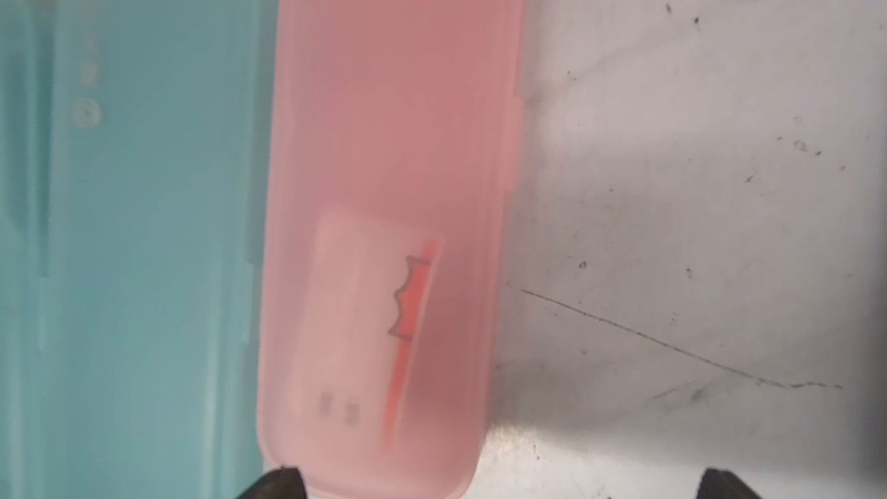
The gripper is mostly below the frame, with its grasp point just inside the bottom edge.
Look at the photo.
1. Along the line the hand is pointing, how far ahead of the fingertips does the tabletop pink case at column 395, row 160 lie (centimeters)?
6.6 centimeters in the pointing direction.
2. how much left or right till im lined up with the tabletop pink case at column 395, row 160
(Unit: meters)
0.034 meters to the left, more or less.
